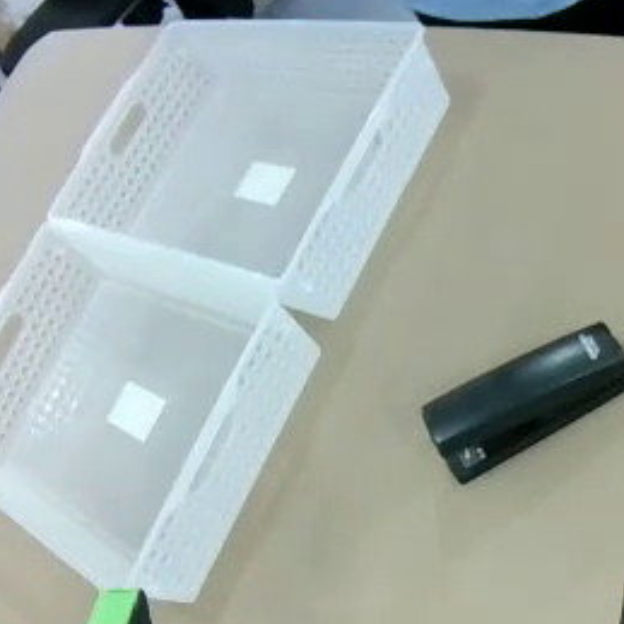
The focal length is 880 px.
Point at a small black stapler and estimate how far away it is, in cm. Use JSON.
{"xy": [504, 410], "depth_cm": 45.9}
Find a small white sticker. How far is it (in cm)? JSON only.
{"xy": [263, 181], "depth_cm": 69.2}
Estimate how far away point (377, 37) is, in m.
0.600
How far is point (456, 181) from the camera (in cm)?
59.5
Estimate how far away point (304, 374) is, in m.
0.583
